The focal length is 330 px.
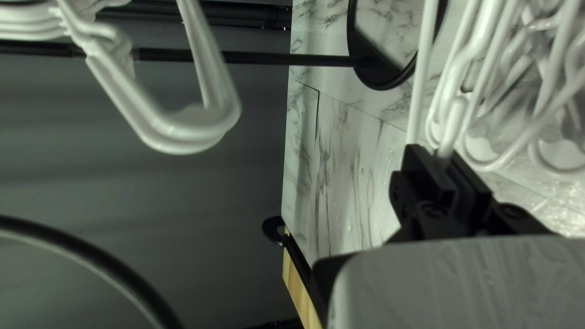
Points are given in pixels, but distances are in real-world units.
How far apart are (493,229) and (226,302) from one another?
909 millimetres

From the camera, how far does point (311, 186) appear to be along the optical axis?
1.863 feet

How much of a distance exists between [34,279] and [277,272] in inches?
22.41

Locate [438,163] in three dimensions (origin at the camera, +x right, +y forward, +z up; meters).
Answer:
(0.060, 0.139, 0.004)

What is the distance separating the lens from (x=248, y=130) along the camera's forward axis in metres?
0.77

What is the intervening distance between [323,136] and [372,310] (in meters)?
0.45

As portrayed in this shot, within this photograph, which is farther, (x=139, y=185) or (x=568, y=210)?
(x=139, y=185)

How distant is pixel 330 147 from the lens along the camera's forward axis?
1.596 feet

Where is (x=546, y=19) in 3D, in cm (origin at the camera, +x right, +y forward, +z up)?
(13.7, 18.2, 8.4)

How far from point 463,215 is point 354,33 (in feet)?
1.04

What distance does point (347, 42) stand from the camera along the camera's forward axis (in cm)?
41.7

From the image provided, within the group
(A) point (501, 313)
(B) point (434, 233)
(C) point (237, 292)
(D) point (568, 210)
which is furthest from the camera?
(C) point (237, 292)

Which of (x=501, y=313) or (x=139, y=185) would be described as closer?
(x=501, y=313)

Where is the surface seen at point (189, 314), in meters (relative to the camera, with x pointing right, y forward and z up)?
(-0.280, 0.895, -0.378)

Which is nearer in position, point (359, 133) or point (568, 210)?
point (568, 210)

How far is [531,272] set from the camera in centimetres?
7.4

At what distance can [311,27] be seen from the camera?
52.1 centimetres

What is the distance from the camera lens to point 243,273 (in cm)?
90.2

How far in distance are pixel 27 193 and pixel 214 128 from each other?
0.71 meters

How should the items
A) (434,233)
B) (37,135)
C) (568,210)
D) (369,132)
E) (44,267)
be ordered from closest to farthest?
(434,233) → (568,210) → (369,132) → (37,135) → (44,267)

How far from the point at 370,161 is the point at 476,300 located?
32.1 cm

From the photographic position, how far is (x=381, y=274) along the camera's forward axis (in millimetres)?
75

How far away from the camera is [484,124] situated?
0.757 ft
